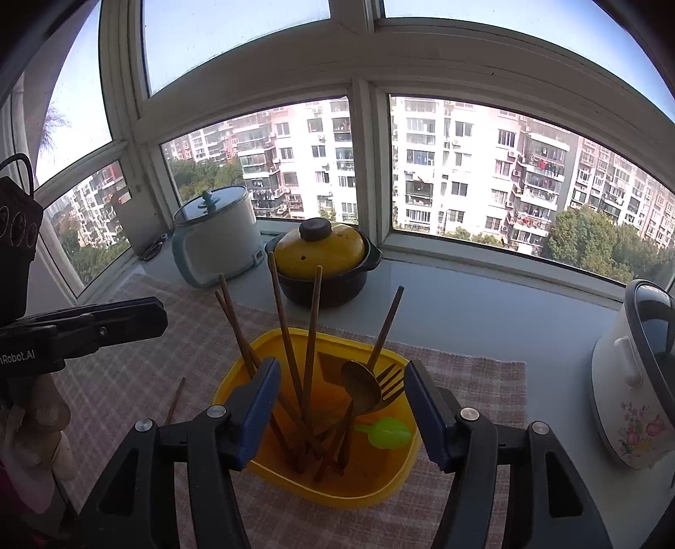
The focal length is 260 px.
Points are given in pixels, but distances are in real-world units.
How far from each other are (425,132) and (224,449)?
48.5 centimetres

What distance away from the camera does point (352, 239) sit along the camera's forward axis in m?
0.398

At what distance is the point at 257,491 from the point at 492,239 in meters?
0.573

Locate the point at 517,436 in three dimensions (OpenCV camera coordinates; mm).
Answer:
(60, 48, 63)

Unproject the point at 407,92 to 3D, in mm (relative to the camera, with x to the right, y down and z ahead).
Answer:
(108, -320, 311)

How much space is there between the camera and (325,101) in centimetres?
38.7

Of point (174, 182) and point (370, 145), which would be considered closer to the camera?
point (370, 145)

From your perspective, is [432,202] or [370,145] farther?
[432,202]

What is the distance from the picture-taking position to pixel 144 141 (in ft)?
1.684

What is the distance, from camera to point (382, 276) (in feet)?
1.537

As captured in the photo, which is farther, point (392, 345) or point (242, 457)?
point (392, 345)

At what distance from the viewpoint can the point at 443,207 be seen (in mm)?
456

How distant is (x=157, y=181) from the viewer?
0.625 m

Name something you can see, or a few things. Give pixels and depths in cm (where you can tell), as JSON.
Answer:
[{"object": "small green scoop", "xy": [388, 432], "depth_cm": 15.8}, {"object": "white flowered cooker", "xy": [637, 380]}, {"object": "dark spoon", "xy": [361, 387], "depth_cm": 16.9}, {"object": "fork", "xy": [390, 382], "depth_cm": 18.6}, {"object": "checked cloth", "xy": [127, 372], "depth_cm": 34.1}, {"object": "yellow plastic container", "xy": [371, 492]}]

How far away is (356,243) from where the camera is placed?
39.6 cm

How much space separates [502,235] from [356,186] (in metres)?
0.308

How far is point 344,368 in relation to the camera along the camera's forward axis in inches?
6.72

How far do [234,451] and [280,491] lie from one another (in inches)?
8.99
